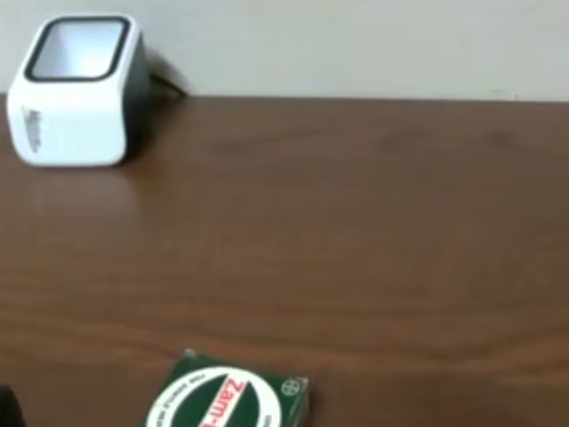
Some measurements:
Q: Give me the range from the camera to the surface at (246, 265). Report lengths in inches. Round it.
A: around 16 inches
Q: what is distance of the surface at (427, 229) to the camera
Report lengths in inches. Round it.
A: around 16 inches
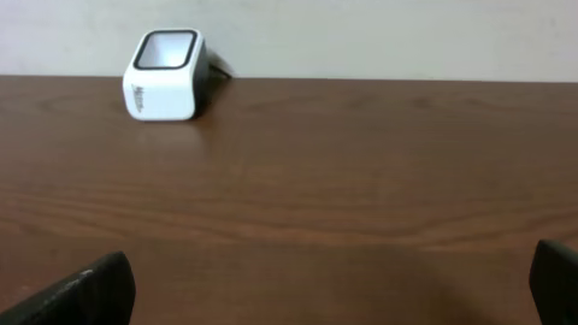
Q: Give me the range from the camera to the surface at (478, 145). Report lengths in inches. Round it.
A: around 17 inches
Q: what is distance of the surface at (17, 223) to the camera
Report lengths in inches. Round it.
A: around 15 inches
